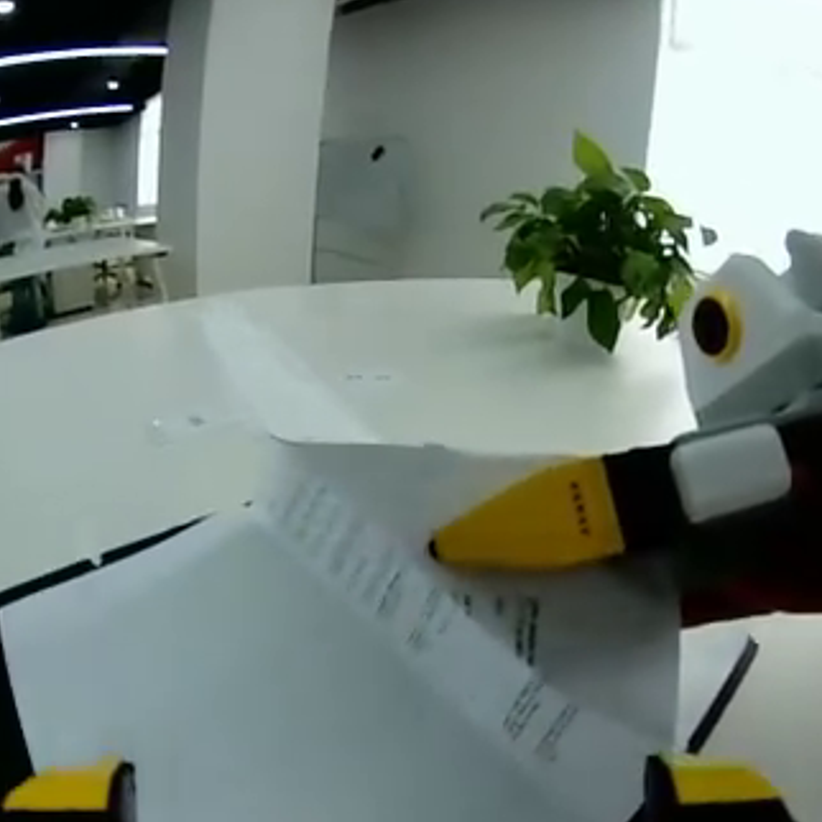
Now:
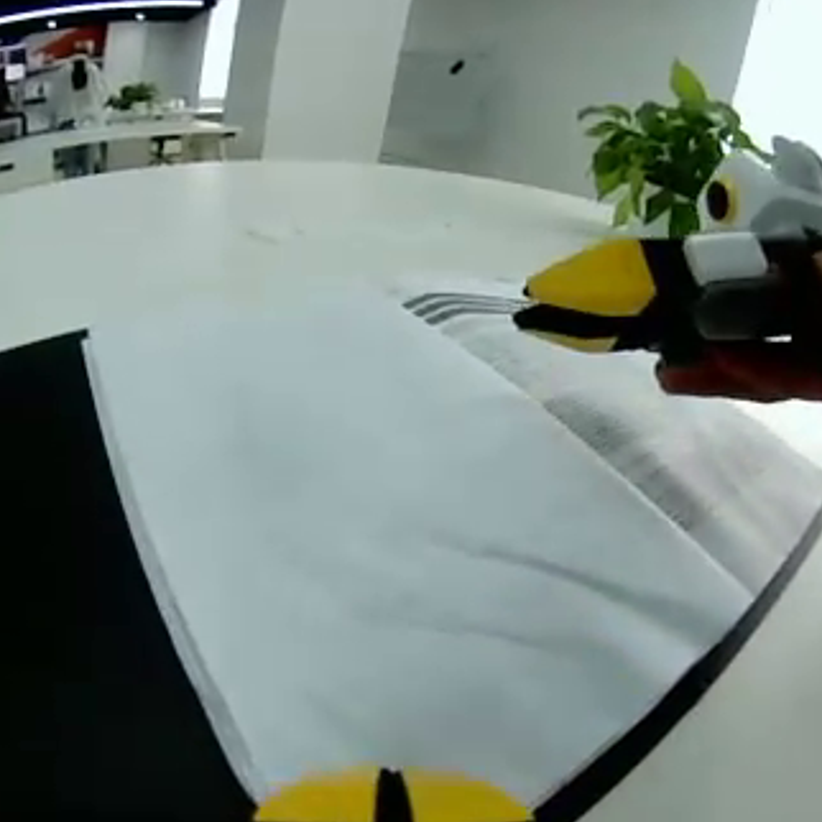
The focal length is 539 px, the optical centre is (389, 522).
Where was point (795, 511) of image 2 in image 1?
[692, 700]
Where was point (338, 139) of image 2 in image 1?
[269, 245]
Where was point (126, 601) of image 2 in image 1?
out of view
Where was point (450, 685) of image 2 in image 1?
out of view
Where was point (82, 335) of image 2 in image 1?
[1, 604]
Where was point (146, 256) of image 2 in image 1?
[54, 480]
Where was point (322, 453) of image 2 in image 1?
[201, 754]
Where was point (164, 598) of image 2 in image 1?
out of view
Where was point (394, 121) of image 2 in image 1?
[323, 218]
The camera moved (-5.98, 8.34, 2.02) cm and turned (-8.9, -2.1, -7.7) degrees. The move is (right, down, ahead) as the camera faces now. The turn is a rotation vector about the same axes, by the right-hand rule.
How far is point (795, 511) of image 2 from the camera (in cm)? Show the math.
Match in image 1: (692, 700)
Lens distortion: too large to triangulate
Depth ≈ 23.0 cm
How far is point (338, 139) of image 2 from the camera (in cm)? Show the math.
Match in image 1: (269, 245)
Lens distortion: too large to triangulate
Depth ≈ 237.2 cm
